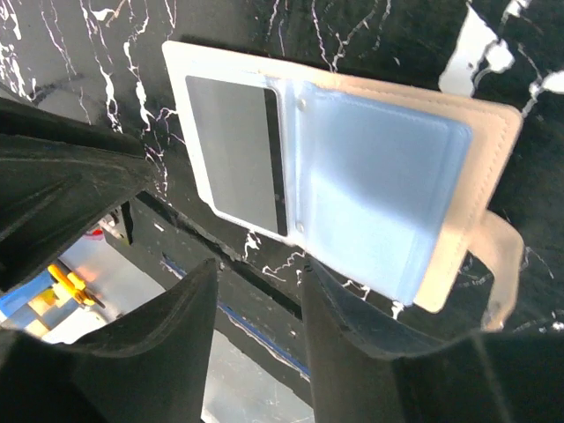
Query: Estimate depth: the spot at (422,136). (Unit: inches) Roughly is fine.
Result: 5 in
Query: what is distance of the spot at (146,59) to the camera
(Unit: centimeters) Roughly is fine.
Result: 21 cm
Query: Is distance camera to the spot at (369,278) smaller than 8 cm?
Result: no
